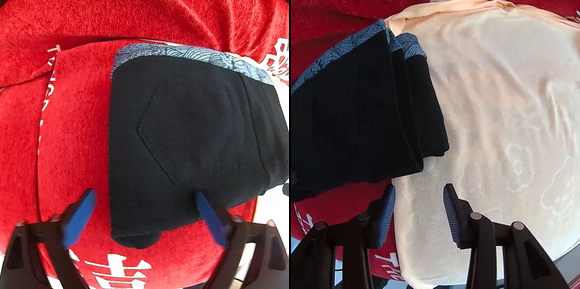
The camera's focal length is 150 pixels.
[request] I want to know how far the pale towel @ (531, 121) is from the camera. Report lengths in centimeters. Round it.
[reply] 15 cm
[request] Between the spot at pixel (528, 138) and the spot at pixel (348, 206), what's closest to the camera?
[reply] the spot at pixel (528, 138)
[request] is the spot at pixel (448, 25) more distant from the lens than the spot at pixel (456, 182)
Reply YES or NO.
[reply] YES
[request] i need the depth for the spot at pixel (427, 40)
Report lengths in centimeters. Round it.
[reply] 19 cm
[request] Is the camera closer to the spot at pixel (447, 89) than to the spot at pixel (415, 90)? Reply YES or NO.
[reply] NO
